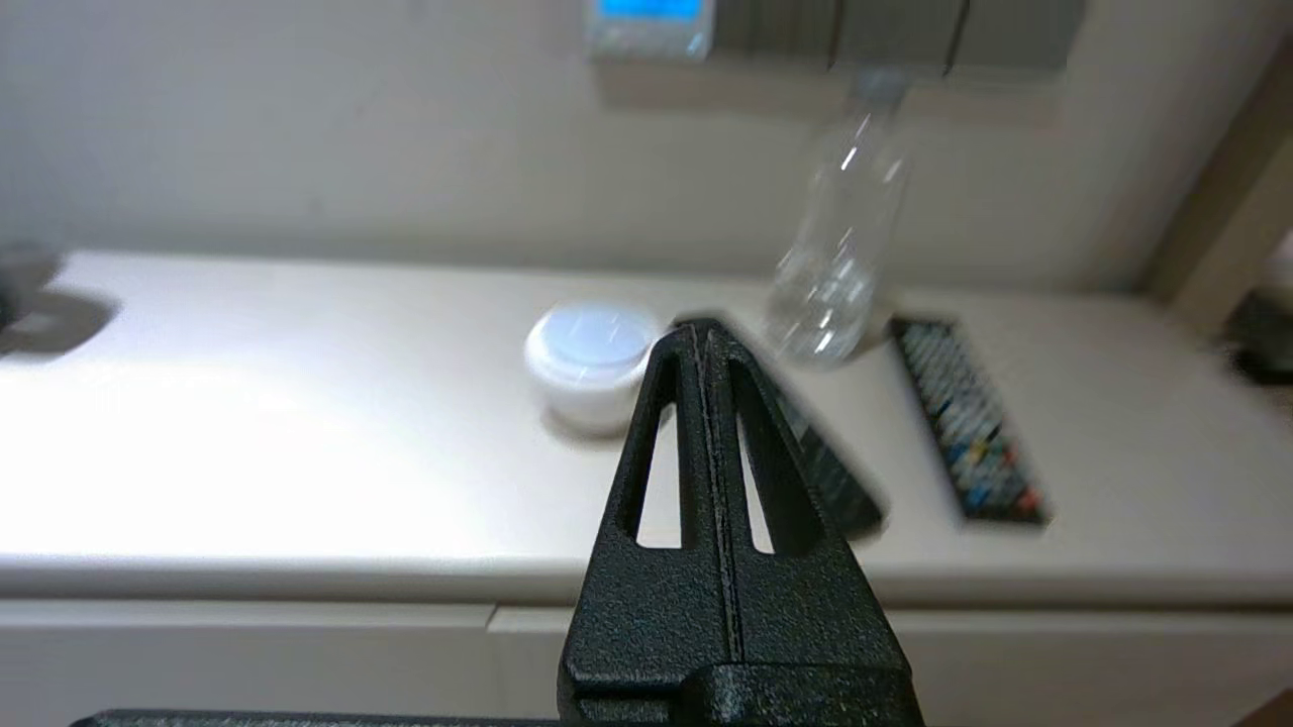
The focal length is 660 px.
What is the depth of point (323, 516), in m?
0.350
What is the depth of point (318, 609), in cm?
35.0
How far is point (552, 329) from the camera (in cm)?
38.6
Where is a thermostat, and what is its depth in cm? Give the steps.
Position in the image: (634, 28)
Edge pixels: (585, 30), (712, 30)
Span in the image = 712 − 585 = 127 px
Actual span ≈ 8.5 cm
Depth = focal length × actual span ÷ span in the image = 660 × 8.5 ÷ 127 = 44.2 cm
